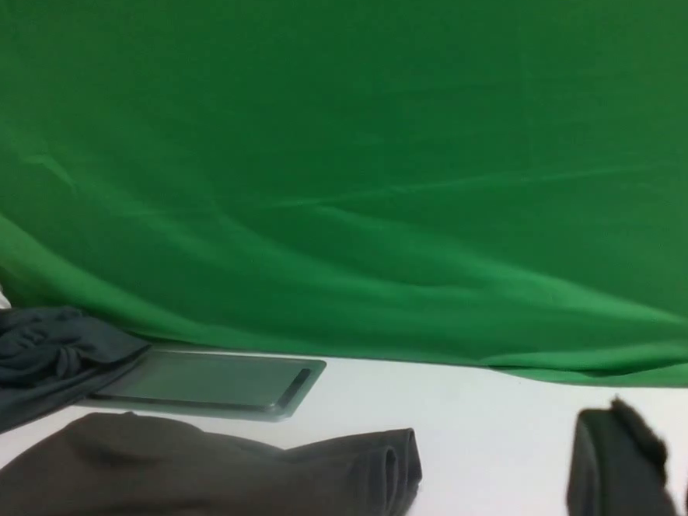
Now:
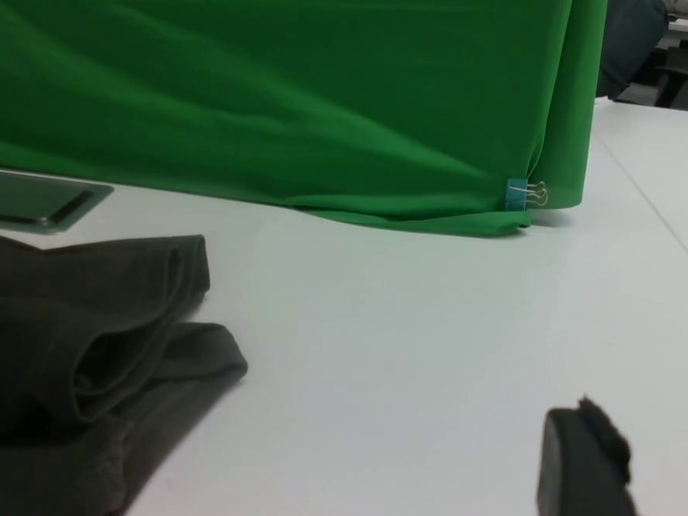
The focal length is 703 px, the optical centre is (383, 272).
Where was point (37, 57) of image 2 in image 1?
[258, 256]
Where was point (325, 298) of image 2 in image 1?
[535, 483]
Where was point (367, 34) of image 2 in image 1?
[548, 201]
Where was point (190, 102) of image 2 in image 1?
[387, 279]
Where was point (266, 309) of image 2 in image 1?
[479, 501]
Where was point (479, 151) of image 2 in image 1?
[677, 297]
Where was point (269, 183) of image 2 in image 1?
[464, 343]
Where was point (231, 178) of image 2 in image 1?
[428, 342]
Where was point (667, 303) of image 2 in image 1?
out of view
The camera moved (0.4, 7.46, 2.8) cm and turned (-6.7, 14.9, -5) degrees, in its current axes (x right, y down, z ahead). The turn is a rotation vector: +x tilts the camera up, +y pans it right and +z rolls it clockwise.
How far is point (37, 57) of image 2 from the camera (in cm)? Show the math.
Match in image 1: (258, 256)
Lens distortion: small
With the camera's turn undone = (258, 256) rotated by (6.7, -14.9, 5) degrees = (59, 147)
Parallax in y = 147 - 57 = 90 px
Pixels from centre = 147 - 272 = -125 px
Depth = (focal length * move down - pixels from centre * move ahead) / parallax = (703 * 7.46 - (-125) * 2.8) / 90 = (5244.38 - (-350)) / 90 = 5594.38 / 90 = 62.2 cm
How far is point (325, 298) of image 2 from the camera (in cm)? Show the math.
Match in image 1: (535, 483)
Lens distortion: small
With the camera's turn undone = (535, 483) rotated by (6.7, -14.9, 5) degrees = (334, 397)
Parallax in y = 397 - 298 = 99 px
Pixels from centre = 397 - 272 = 125 px
Depth = (focal length * move down - pixels from centre * move ahead) / parallax = (703 * 7.46 - 125 * 2.8) / 99 = (5244.38 - 350) / 99 = 4894.38 / 99 = 49.4 cm
